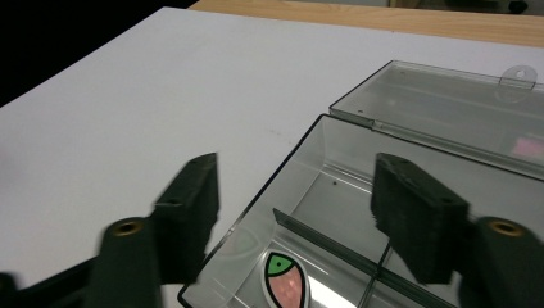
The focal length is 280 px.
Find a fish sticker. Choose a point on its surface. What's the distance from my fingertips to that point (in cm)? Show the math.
Where the fingertips would meet: at (293, 170), depth ~ 11.2 cm
Fish sticker: at (286, 285), depth ~ 14.3 cm
Forward = object depth - fingertip depth = 14.3 - 11.2 = 3.1 cm
Right of the fingertips ~ -0.1 cm
Down from the fingertips ~ 6.1 cm
Total distance = sqrt(forward**2 + right**2 + down**2) = sqrt(3.1**2 + (-0.1)**2 + 6.1**2) = 6.8 cm
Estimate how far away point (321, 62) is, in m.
0.281
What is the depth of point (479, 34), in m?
0.291
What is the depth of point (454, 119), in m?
0.197
